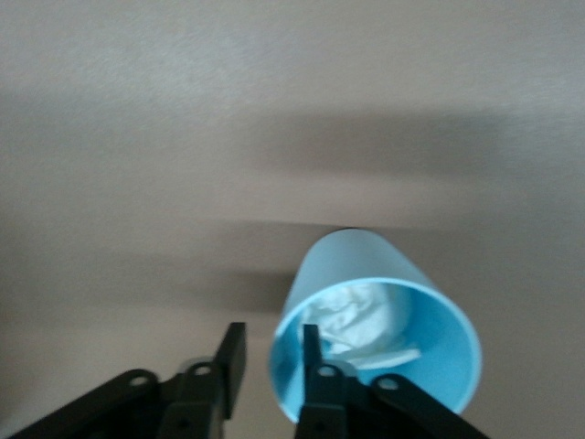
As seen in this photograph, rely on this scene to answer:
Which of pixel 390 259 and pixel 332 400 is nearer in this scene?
pixel 332 400

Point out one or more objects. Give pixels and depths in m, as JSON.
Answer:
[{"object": "cup", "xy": [441, 352], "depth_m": 0.149}]

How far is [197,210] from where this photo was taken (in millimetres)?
200

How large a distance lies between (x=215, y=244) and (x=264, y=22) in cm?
11.9

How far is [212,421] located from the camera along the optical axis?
8.9 cm

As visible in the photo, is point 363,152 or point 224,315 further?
point 224,315

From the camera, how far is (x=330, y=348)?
174 mm

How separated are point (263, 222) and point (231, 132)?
52 millimetres

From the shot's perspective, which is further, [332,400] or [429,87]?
[429,87]

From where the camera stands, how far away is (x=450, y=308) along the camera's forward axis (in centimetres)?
13.1

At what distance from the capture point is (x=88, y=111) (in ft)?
0.61

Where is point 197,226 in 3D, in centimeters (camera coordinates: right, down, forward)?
(-5.6, 0.2, 20.3)

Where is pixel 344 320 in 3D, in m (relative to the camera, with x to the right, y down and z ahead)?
(0.024, 0.049, 0.178)

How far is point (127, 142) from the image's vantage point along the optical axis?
0.623ft

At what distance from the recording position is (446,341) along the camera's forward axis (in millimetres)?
146

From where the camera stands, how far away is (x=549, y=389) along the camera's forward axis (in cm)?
22.9

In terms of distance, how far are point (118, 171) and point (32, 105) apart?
5.4 centimetres

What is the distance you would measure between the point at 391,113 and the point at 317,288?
0.340ft
